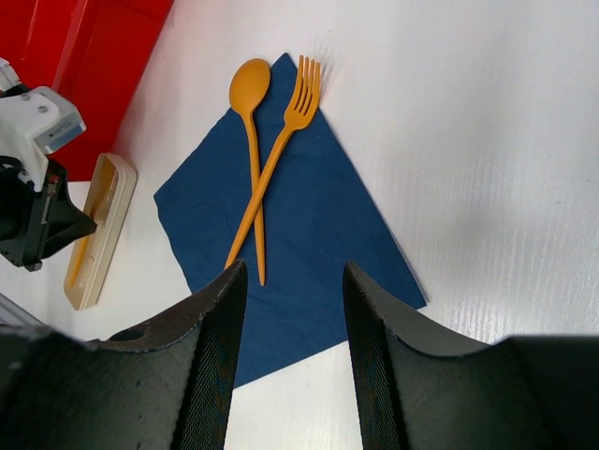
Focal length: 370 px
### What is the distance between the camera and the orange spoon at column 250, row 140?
about 0.278 meters

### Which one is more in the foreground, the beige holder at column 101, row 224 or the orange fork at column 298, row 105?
the orange fork

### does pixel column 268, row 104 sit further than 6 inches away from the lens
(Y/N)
Y

